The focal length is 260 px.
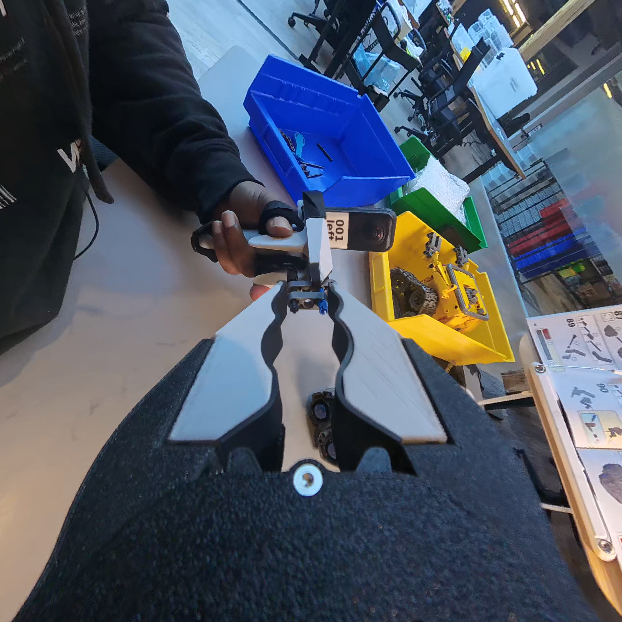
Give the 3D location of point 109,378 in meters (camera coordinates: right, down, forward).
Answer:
(-0.169, 0.057, 0.219)

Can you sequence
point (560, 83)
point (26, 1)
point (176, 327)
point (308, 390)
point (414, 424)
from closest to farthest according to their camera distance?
point (414, 424), point (26, 1), point (176, 327), point (308, 390), point (560, 83)

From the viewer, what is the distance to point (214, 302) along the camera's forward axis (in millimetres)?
298

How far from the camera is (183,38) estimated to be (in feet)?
5.056

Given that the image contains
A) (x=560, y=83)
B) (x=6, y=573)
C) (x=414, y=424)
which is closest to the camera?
(x=414, y=424)

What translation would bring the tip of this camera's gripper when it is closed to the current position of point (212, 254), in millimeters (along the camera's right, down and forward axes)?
(-97, -41, 103)

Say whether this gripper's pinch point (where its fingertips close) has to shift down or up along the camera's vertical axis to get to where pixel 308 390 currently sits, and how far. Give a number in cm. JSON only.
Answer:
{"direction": "down", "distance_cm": 11.4}

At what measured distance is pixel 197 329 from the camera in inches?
10.83

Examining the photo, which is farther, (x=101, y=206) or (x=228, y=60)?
(x=228, y=60)

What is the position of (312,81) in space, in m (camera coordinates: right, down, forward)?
(0.002, -0.398, 0.452)

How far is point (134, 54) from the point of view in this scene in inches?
9.76

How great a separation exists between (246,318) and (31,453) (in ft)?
0.675

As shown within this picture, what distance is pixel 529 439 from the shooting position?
2.214 m

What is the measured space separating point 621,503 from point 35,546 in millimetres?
531

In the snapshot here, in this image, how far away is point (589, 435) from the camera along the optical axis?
12.46 inches

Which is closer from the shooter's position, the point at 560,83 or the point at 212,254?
the point at 212,254

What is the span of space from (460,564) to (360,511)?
16mm

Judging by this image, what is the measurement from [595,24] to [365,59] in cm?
572.9

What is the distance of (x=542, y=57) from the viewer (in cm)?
465.0

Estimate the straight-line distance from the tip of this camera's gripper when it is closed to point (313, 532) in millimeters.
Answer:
120

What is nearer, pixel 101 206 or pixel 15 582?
pixel 15 582

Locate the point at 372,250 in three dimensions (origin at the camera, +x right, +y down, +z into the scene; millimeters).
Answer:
(68, -66, 289)

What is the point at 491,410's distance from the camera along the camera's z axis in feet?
6.580

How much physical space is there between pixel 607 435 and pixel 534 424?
2.862 metres

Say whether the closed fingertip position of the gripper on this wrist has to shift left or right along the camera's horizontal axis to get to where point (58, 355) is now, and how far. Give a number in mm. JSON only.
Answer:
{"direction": "left", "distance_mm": 199}

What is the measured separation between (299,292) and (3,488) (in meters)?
0.228

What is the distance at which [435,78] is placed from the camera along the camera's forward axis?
11.170ft
